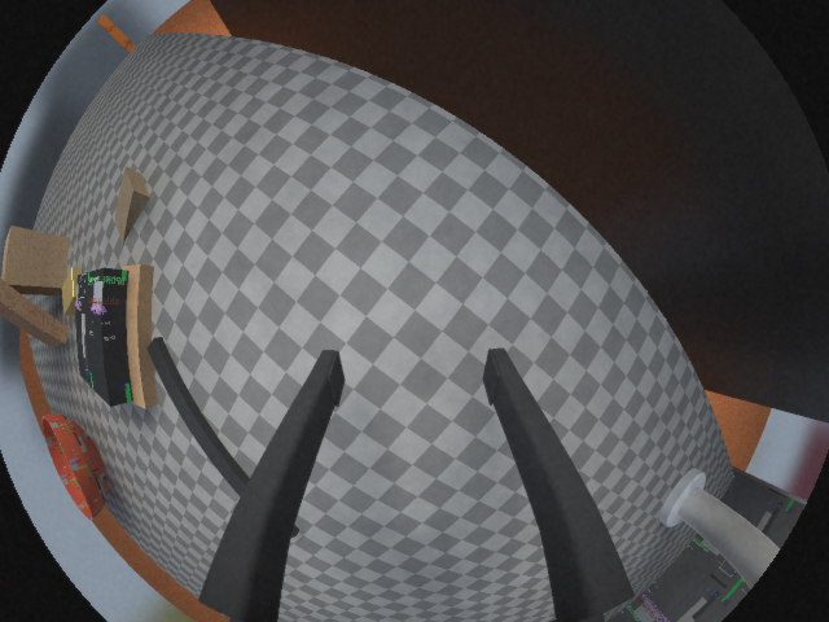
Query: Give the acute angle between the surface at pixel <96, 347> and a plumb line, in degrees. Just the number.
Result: 82
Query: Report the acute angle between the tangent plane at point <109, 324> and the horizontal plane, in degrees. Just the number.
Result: 81
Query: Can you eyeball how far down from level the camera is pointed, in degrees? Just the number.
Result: 88
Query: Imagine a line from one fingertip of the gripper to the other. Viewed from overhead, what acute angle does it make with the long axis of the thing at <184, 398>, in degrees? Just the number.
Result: 55
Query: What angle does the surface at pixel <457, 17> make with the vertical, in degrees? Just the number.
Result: 0
